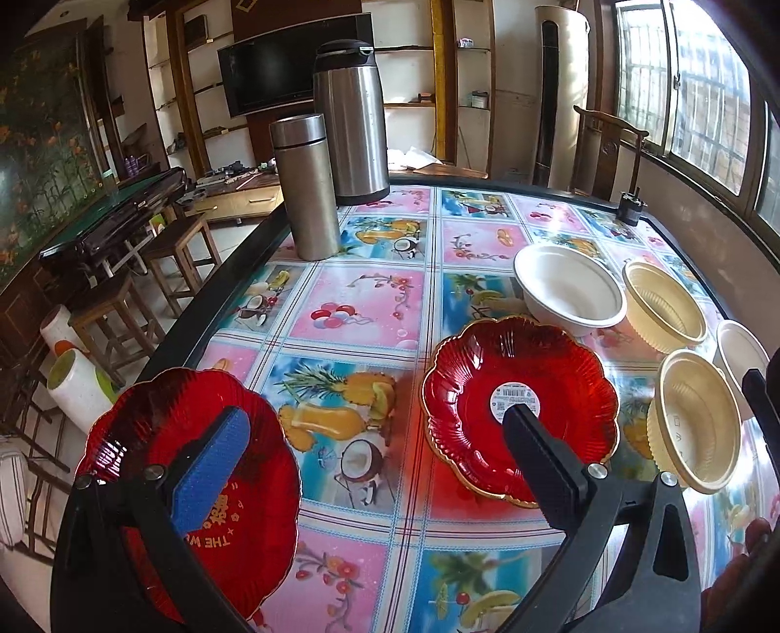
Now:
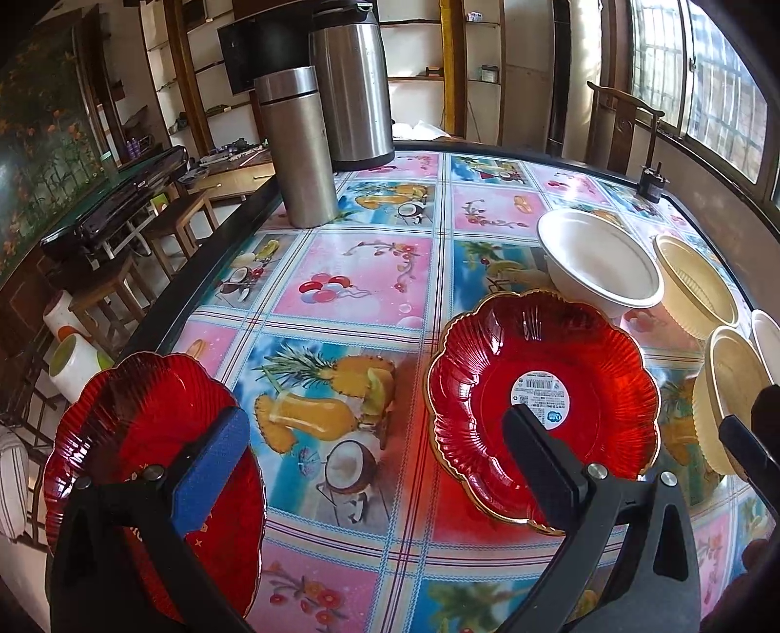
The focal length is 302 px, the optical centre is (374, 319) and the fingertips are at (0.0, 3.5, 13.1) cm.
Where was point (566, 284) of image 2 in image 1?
[538, 311]
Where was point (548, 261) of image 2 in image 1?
[524, 291]
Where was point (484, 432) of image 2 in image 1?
[468, 430]
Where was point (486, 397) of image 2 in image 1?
[470, 402]
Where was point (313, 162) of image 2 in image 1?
[321, 203]
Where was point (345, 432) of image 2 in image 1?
[356, 433]
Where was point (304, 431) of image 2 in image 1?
[322, 433]
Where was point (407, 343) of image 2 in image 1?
[405, 362]
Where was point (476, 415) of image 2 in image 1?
[462, 417]
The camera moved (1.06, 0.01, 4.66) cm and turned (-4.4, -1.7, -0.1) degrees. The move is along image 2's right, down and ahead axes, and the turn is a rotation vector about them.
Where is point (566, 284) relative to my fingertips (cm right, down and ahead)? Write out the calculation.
In image 1: (538, 311)
Lens distortion: too large to triangulate
Depth by eye ≈ 19.7 cm
Right of the camera ≈ 14.8 cm
Down from the camera ≈ -2.7 cm
Offset = (right, down, depth) - fingertips = (14.8, -2.7, 19.7) - (0.0, 3.5, 13.1) = (14.8, -6.2, 6.6) cm
Between the fingers? no
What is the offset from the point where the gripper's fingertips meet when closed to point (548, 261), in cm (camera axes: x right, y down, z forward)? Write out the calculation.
In image 1: (524, 291)
Lens distortion: too large to triangulate
Depth by eye ≈ 22.5 cm
Right of the camera ≈ 15.0 cm
Down from the camera ≈ -5.0 cm
Offset = (right, down, depth) - fingertips = (15.0, -5.0, 22.5) - (0.0, 3.5, 13.1) = (15.0, -8.5, 9.4) cm
Between the fingers? no
